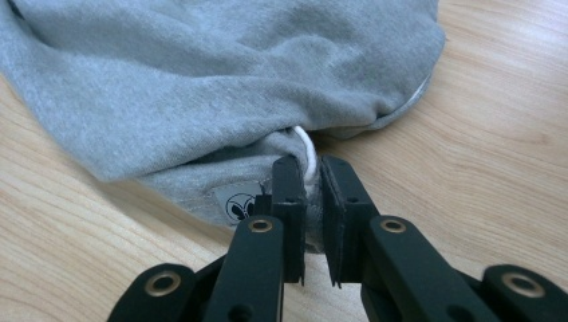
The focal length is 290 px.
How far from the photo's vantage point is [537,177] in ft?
0.53

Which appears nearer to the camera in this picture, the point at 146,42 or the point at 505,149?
the point at 146,42

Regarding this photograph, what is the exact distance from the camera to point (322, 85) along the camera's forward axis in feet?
0.44

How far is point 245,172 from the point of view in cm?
10.7

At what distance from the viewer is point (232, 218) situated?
0.11m

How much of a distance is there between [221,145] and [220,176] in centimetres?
1.1

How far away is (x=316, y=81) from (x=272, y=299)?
0.11m

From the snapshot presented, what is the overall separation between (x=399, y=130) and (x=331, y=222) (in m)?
0.11

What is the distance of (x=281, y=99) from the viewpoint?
0.11 m

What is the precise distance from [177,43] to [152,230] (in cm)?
9.2

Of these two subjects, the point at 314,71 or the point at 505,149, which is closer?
the point at 314,71

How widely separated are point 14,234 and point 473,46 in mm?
306

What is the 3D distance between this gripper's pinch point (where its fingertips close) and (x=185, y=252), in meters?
0.07

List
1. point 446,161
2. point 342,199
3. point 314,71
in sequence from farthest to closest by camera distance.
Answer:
point 446,161
point 314,71
point 342,199

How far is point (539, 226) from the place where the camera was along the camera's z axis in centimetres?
14.9

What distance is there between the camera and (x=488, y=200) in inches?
6.10

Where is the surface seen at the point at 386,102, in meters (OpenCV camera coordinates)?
(0.057, -0.032, 0.160)

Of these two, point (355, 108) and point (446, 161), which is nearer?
point (355, 108)

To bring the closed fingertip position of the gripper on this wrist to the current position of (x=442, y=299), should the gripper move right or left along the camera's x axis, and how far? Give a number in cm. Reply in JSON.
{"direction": "right", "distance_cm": 1.8}

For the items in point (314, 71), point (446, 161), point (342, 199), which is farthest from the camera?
point (446, 161)

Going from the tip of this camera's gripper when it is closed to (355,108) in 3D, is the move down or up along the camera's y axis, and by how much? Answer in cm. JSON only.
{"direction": "up", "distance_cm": 3.1}

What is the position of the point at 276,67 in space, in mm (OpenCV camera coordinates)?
(-3, -40, 126)

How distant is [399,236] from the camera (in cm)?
6.5

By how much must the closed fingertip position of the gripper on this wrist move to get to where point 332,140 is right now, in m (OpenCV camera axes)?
(0.020, -0.019, 0.058)

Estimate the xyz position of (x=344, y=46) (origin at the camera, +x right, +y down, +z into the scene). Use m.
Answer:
(0.031, -0.058, 0.146)

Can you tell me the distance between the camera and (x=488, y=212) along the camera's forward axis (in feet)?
0.50

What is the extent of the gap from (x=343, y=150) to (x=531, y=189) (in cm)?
10.4
